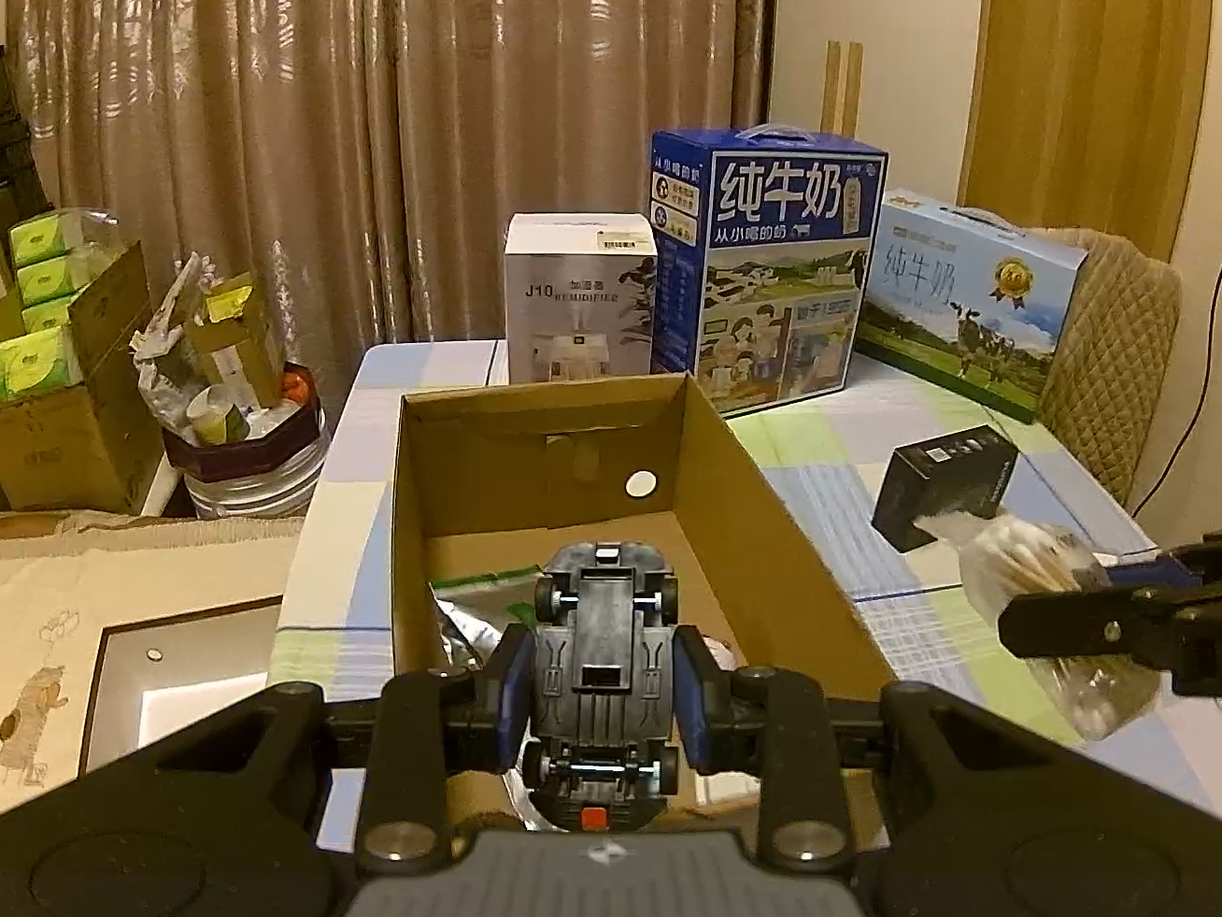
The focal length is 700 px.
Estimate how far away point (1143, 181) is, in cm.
79.5
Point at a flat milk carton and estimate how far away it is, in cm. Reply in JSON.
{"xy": [971, 301], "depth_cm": 72.2}
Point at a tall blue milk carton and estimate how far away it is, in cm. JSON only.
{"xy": [769, 254], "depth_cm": 62.1}
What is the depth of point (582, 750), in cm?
13.1
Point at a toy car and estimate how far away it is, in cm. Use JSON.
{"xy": [603, 653], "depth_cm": 14.2}
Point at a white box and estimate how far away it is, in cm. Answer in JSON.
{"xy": [578, 301], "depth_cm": 60.9}
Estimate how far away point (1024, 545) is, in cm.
17.9
